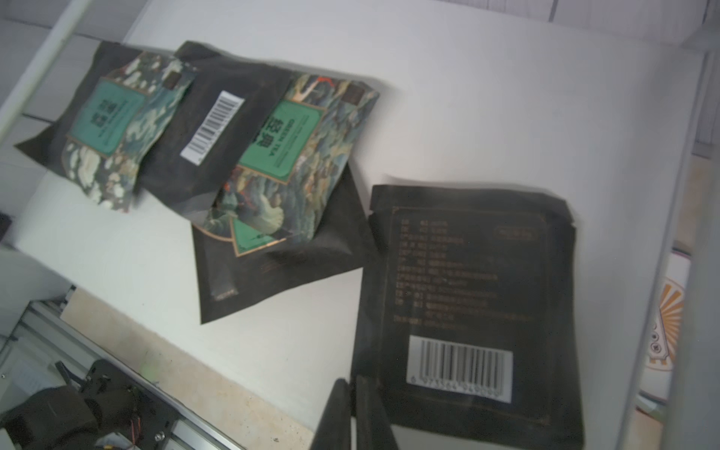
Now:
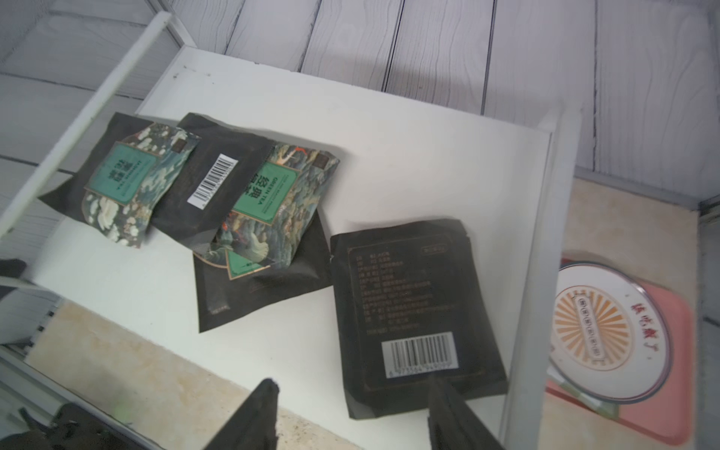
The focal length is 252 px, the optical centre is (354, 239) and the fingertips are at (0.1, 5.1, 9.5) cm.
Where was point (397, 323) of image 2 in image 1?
[437, 317]
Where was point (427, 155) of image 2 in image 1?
[505, 88]
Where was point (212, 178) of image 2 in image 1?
[212, 123]
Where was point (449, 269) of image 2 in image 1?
[531, 266]
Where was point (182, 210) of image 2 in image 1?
[174, 166]
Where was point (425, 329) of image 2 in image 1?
[475, 337]
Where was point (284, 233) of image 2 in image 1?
[305, 194]
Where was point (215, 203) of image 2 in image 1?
[215, 157]
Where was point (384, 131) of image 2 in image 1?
[443, 56]
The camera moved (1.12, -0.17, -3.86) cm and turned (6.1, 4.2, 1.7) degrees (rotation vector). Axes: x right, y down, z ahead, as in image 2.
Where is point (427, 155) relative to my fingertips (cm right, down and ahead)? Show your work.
In image 1: (505, 88)
Lens distortion: small
Corrected for the turn = (505, 88) rotated by (-6.1, -4.2, -1.7) degrees = (470, 124)
Parallax in x = 470 - 427 = 43 px
Pixels from centre = 470 - 354 = 116 px
Depth = (focal length × move right - pixels from centre × move ahead) / parallax = (252 × 1.12 - 116 × (-3.86)) / 43 = (282.24 - (-447.76)) / 43 = 730 / 43 = 17.0 cm
Right of the camera ≈ 4.9 cm
Down from the camera ≈ -5.3 cm
From the fingertips = (right, down, depth) - fingertips = (4.9, -5.3, 17.0) - (0.1, 5.1, 9.5) = (4.8, -10.4, 7.5) cm
Between the fingers? no
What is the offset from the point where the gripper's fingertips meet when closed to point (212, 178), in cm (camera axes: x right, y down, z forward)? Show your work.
In image 1: (212, 123)
Lens distortion: small
Corrected for the turn = (212, 123) rotated by (-6.1, -4.2, -1.7) degrees = (190, 154)
Parallax in y = 154 - 178 = -24 px
Pixels from centre = 154 - 239 = -85 px
Depth = (focal length × move down - pixels from centre × move ahead) / parallax = (252 × (-0.17) - (-85) × (-3.86)) / (-24) = (-42.84 - 328.1) / (-24) = -370.94 / (-24) = 15.5 cm
Right of the camera ≈ -8.7 cm
Down from the camera ≈ -3.5 cm
From the fingertips = (right, down, depth) - fingertips = (-8.7, -3.5, 15.5) - (0.1, 5.1, 9.5) = (-8.8, -8.6, 6.0) cm
Between the fingers? no
